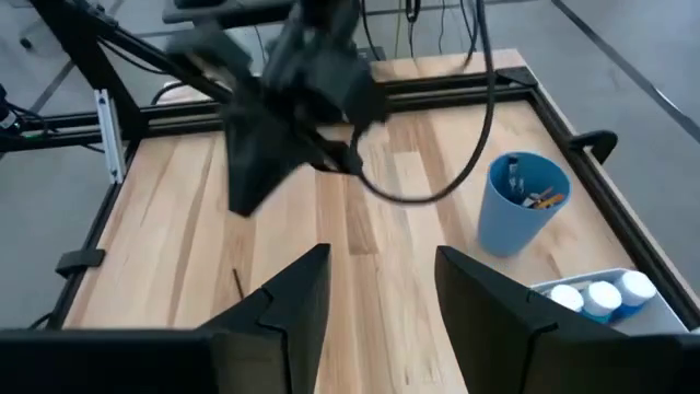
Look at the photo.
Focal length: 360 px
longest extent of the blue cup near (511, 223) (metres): 0.125
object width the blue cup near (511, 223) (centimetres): 8.1
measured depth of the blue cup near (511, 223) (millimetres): 394
